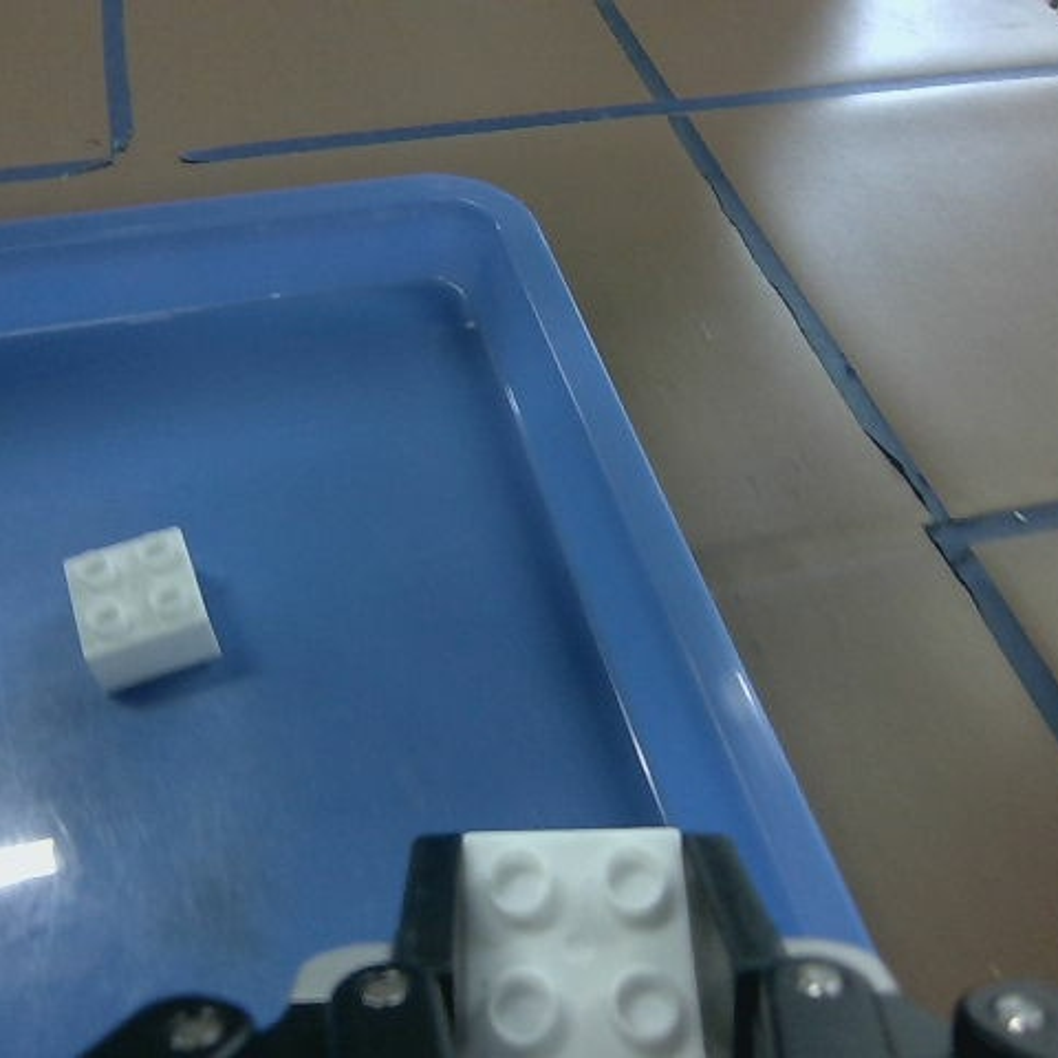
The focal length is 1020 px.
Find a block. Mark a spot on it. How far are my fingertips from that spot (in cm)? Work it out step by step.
Where the fingertips would meet: pixel (573, 905), depth ≈ 16.0 cm
Block: pixel (135, 600), depth ≈ 26.9 cm
Ahead = object depth - fingertip depth = 26.9 - 16.0 = 10.9 cm
Right of the fingertips ≈ -10.8 cm
Down from the fingertips ≈ -3.9 cm
Total distance = √(ahead² + right² + down²) = √(10.9² + (-10.8)² + (-3.9)²) = 15.8 cm
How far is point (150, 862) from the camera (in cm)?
24.8
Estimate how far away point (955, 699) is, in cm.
28.7
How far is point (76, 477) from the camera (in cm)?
31.9
